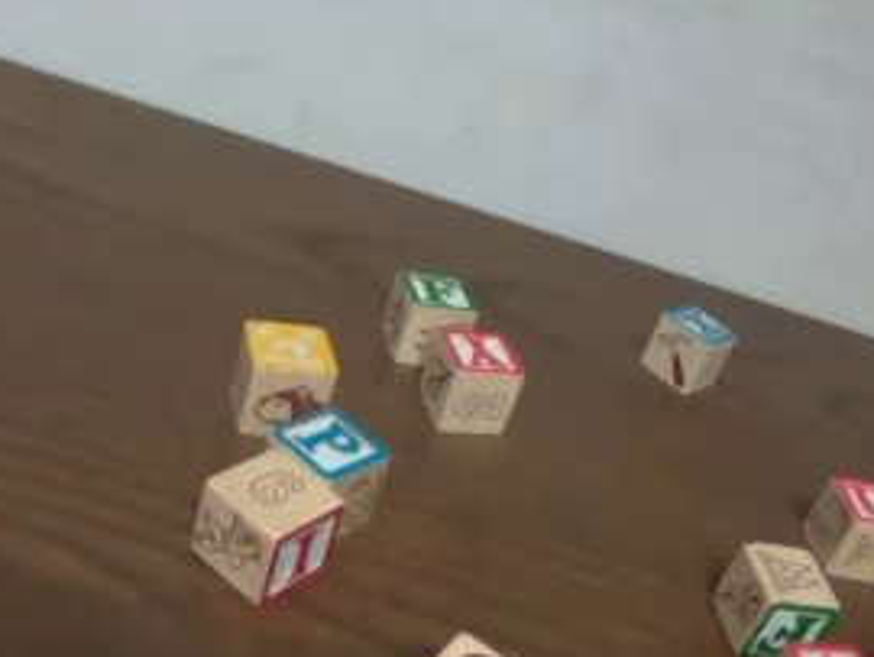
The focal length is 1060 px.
If this photo were flipped horizontally, which side would the plain cube seen at column 267, row 525 be on, left or right?
(1) right
(2) left
-> 1
Would the NumPy slice img[:, :img.shape[1] // 2] include the yellow-faced cube seen at column 286, row 370?
(1) no
(2) yes
-> 2
